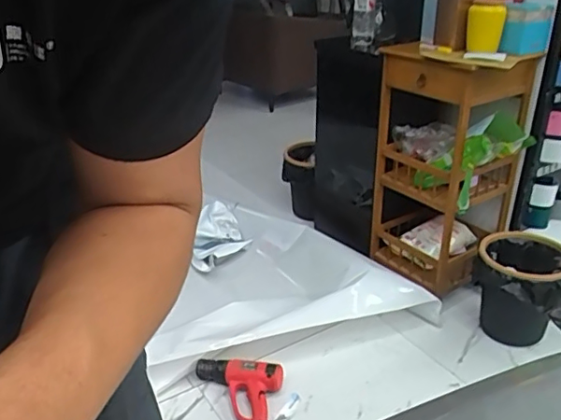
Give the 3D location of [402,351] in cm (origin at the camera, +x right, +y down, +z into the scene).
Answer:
(37.1, 43.1, 170.9)

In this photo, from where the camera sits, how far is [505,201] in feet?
5.83

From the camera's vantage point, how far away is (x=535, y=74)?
4.973 ft

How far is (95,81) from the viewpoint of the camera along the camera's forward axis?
29.1 centimetres

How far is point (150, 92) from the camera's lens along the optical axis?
312 millimetres

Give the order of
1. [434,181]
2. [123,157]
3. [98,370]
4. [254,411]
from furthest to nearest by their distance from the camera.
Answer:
1. [434,181]
2. [254,411]
3. [123,157]
4. [98,370]

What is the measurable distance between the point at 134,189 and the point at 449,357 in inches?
60.12

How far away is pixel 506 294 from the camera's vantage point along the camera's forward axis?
1607 mm

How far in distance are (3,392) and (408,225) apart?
75.32 inches

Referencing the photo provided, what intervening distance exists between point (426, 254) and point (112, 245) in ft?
5.17

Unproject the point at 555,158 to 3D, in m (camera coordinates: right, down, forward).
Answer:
(0.805, -0.152, 1.643)

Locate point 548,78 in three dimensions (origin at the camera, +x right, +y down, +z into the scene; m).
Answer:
(0.712, -0.349, 1.494)

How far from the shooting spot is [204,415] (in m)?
1.48

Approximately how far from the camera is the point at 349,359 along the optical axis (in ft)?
5.51

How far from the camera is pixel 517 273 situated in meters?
1.65

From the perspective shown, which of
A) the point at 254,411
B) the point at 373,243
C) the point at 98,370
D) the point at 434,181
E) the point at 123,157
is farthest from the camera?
the point at 373,243

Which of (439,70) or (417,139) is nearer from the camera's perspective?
(439,70)

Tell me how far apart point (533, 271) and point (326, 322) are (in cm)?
63.7

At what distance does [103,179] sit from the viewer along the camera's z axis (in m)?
0.35

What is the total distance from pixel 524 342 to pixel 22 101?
5.709ft

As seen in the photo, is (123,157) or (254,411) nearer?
(123,157)

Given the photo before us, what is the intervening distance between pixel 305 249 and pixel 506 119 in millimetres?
814

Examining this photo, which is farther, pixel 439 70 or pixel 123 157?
pixel 439 70
